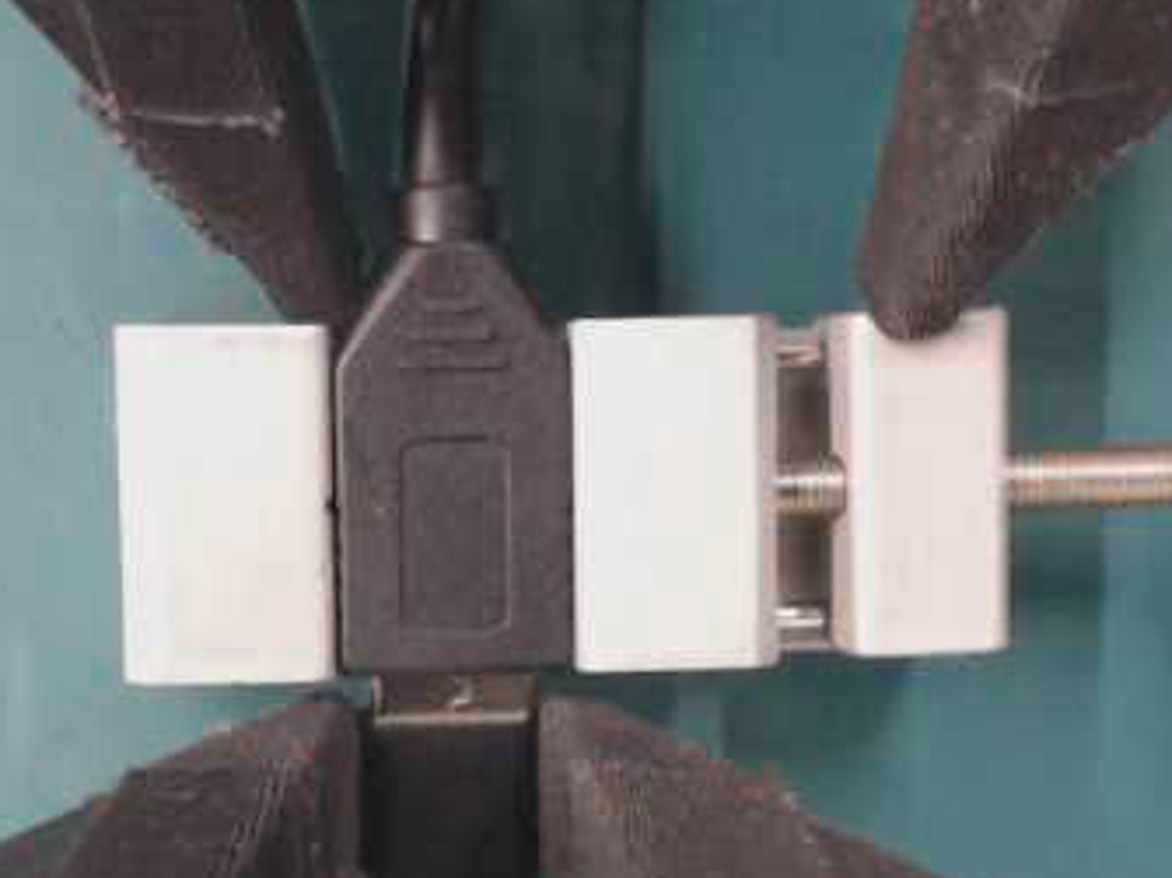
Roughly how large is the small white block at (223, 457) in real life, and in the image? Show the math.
Physical size ≈ 2.5 cm
Opposite edges: (221, 328), (229, 681)
Size in pixels = √((229 − 221)² + (681 − 328)²) = 353 px
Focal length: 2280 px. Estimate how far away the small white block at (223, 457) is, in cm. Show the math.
Depth = focal length × physical size / size in pixels = 2280 × 2.5 / 353 = 16.1 cm
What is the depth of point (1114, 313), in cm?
16.9
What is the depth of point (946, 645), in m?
0.151
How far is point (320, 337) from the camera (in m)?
0.160
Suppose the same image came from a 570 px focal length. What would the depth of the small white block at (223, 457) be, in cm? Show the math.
Depth = focal length × physical size / size in pixels = 570 × 2.5 / 353 = 4.0 cm
